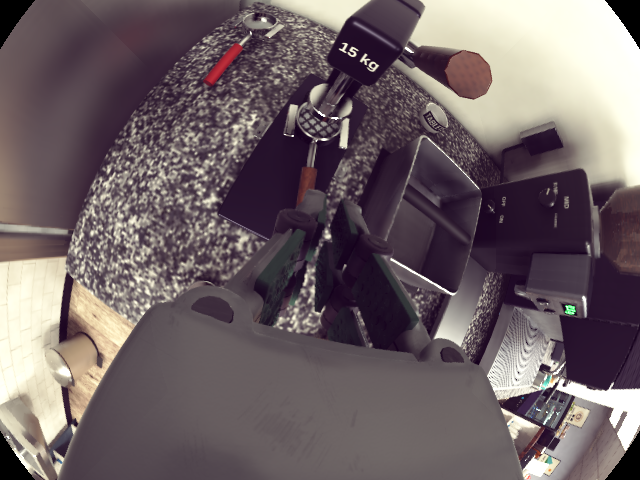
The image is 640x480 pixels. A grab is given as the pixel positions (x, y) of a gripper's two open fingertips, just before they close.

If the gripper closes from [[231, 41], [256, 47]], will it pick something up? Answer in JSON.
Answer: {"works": true}

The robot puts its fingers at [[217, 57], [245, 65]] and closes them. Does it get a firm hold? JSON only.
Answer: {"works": true}

